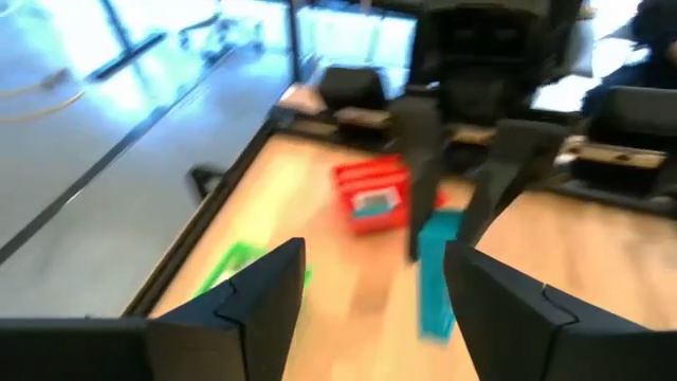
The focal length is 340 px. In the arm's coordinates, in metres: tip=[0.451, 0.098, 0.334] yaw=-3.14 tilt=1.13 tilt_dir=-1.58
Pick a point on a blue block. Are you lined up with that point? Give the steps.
Blue block: at (436, 318)
Where the gripper would land, going straight down: below the picture
Offset right in the picture ≈ 0.038 m
Offset up in the picture ≈ 0.012 m
Picture right, in the arm's axes = (cos(yaw), sin(yaw)) = (cos(-3.14), sin(-3.14)) = (-1.000, -0.002)
Picture up, in the arm's axes = (-sin(yaw), cos(yaw)) = (0.002, -1.000)
Move = offset right × picture right + offset up × picture up = 0.038 × (-1.000, -0.002) + 0.012 × (0.002, -1.000) = (-0.038, -0.012) m
New position = tip + move = (0.451, 0.098) + (-0.038, -0.012) = (0.413, 0.086) m
Length of the move = √((-0.038)² + (-0.012)²) = 0.040 m
Lined up (within 0.02 m)? 0.040 ≥ 0.02, so no
